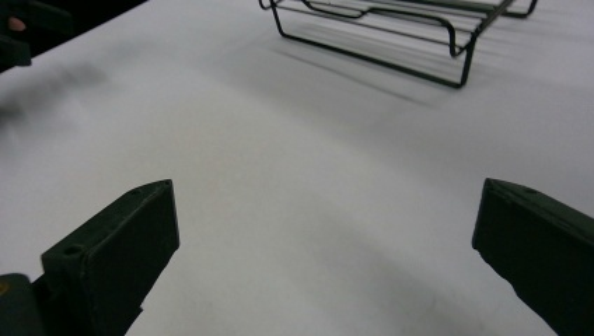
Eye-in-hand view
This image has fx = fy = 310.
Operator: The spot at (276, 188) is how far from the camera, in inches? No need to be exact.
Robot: Around 8 in.
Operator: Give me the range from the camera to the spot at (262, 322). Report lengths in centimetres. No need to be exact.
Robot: I'd say 14 cm.
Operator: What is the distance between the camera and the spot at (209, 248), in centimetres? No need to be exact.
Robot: It's about 18 cm away.
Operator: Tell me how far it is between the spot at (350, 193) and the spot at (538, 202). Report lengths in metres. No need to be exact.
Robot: Close to 0.11 m.
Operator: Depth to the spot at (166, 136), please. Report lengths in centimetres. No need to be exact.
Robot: The depth is 26 cm.
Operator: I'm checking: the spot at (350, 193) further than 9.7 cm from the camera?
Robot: yes
